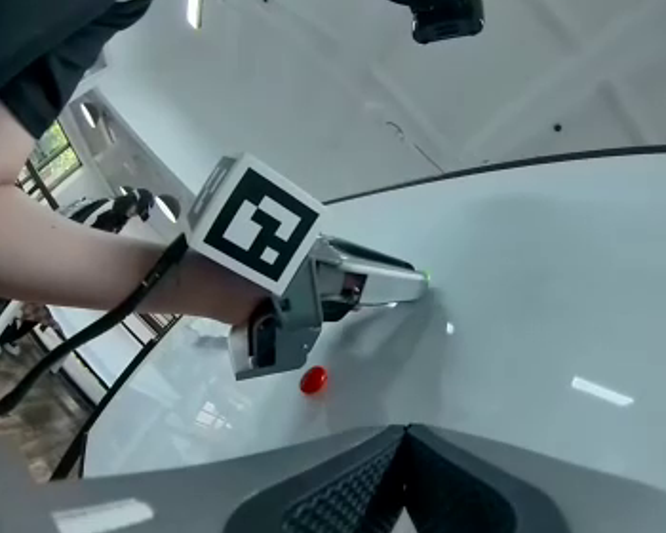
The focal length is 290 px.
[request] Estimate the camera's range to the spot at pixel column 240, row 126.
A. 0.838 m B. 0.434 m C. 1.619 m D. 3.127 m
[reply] D
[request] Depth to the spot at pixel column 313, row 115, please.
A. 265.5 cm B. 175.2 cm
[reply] A
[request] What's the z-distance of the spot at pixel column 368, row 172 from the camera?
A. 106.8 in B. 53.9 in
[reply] A
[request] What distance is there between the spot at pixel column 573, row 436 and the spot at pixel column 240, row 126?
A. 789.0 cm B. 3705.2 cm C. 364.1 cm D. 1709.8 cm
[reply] C
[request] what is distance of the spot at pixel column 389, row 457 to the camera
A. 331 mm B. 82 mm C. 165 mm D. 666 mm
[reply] B
